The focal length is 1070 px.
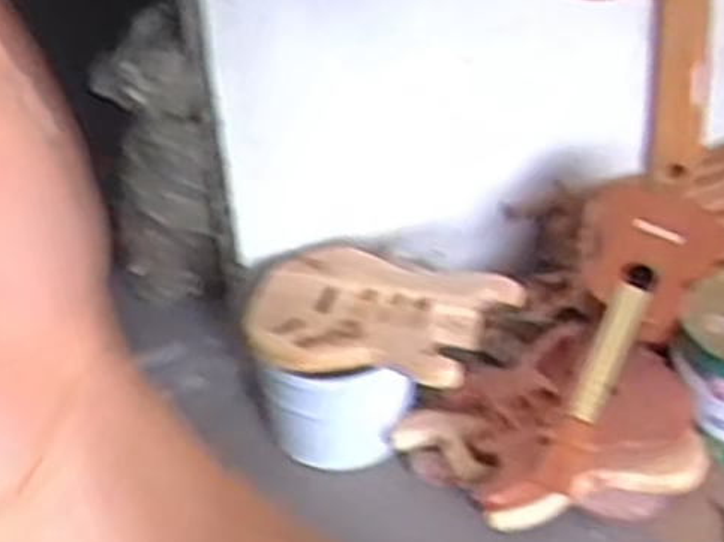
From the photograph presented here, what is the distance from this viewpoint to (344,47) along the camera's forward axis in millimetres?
1748

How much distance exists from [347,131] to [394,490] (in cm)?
64.0

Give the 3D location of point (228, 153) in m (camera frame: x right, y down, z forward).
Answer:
(-0.230, -0.203, 1.848)

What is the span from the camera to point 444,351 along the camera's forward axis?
170.0cm

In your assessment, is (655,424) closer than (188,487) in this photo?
No

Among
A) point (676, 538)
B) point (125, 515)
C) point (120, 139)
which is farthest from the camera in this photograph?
point (120, 139)

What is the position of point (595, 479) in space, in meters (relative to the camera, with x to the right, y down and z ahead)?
(0.362, 0.323, 1.649)

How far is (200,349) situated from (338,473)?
0.42m

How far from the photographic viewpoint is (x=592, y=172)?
6.969 feet

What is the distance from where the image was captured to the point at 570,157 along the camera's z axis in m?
2.10

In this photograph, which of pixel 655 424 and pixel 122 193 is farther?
pixel 122 193

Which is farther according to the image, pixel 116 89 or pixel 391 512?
pixel 116 89

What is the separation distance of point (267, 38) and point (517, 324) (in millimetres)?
657

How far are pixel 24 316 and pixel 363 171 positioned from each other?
1827 mm

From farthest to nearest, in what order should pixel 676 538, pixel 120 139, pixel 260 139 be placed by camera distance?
pixel 120 139 → pixel 260 139 → pixel 676 538

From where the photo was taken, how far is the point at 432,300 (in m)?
1.78

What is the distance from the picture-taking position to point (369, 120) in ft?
6.29

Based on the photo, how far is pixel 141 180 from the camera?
6.778 feet

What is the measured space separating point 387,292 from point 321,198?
294 mm

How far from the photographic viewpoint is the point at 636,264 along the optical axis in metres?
1.73

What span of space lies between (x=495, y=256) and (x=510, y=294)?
212 millimetres

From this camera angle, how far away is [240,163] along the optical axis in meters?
1.87

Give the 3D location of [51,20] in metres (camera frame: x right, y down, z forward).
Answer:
(-0.533, -0.432, 1.845)
